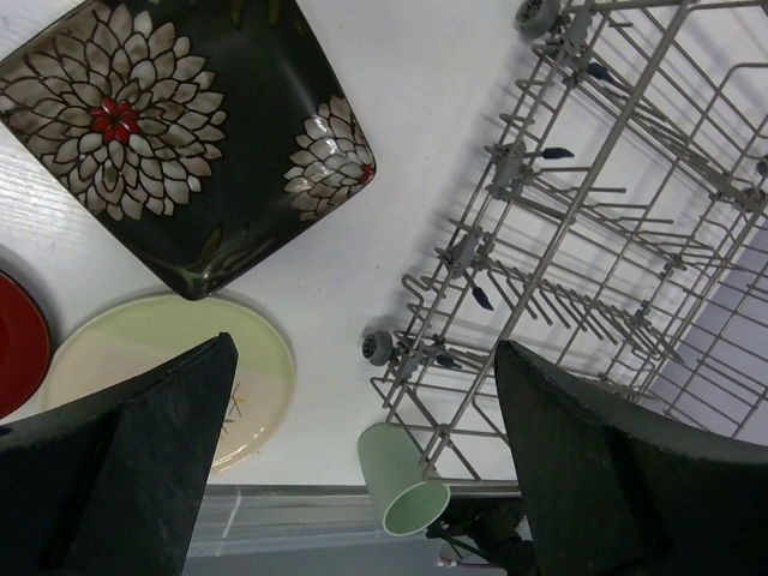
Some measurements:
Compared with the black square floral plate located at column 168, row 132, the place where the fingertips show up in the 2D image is lower.
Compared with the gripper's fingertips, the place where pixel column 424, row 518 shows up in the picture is lower.
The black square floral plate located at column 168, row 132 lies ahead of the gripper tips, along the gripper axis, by 21.1 centimetres.
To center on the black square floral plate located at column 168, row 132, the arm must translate left.
